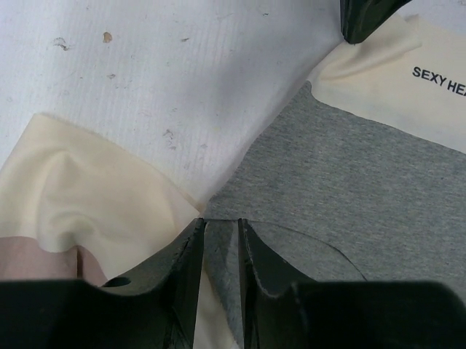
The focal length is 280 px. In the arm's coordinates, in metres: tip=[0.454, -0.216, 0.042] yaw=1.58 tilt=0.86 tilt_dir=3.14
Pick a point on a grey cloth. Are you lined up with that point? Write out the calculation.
Grey cloth: at (337, 178)
Going straight down, the gripper lands at: (223, 217)
Gap right in the image ~ 0.072 m
Gap up in the image ~ 0.024 m
Image right, in the arm's axes = (cos(yaw), sin(yaw)) = (cos(1.58), sin(1.58)) = (-0.009, 1.000)
Image up, in the arm's axes = (-sin(yaw), cos(yaw)) = (-1.000, -0.009)
Move = gap right * image right + gap up * image up = 0.072 * (-0.009, 1.000) + 0.024 * (-1.000, -0.009) = (-0.025, 0.072) m
Goal = tip + move = (0.454, -0.216) + (-0.025, 0.072) = (0.429, -0.144) m
Length of the move = sqrt((-0.025)**2 + 0.072**2) = 0.076 m
Lined up (within 0.02 m)? 0.076 >= 0.02, so no
